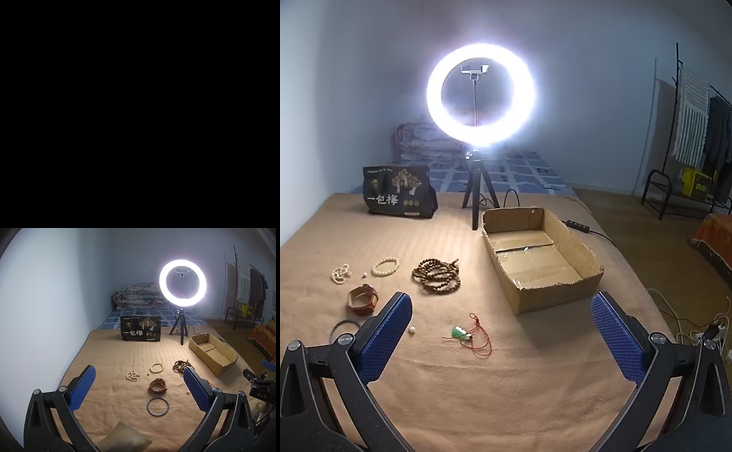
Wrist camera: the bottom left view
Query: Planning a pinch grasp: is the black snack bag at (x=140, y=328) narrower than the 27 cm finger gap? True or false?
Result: true
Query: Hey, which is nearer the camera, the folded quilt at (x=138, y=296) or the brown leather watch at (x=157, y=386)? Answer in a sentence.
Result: Of the brown leather watch at (x=157, y=386) and the folded quilt at (x=138, y=296), the one nearer the lens is the brown leather watch.
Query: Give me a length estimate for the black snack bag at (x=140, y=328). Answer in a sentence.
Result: The longest side of the black snack bag at (x=140, y=328) is approximately 23.7 cm.
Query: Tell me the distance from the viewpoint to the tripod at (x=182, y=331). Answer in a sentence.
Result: Along the camera's viewing axis, the tripod at (x=182, y=331) is 58.6 cm out.
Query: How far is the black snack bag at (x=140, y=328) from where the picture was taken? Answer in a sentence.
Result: The depth of the black snack bag at (x=140, y=328) is 61.6 cm.
